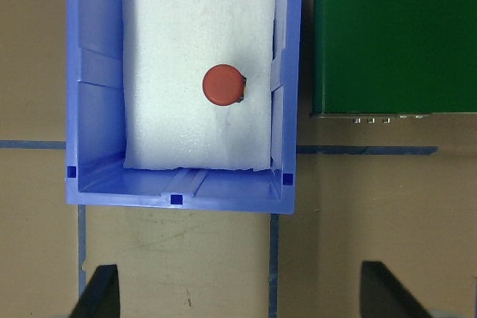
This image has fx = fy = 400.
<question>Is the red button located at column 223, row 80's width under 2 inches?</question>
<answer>yes</answer>
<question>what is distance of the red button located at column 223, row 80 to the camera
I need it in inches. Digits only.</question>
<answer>14</answer>
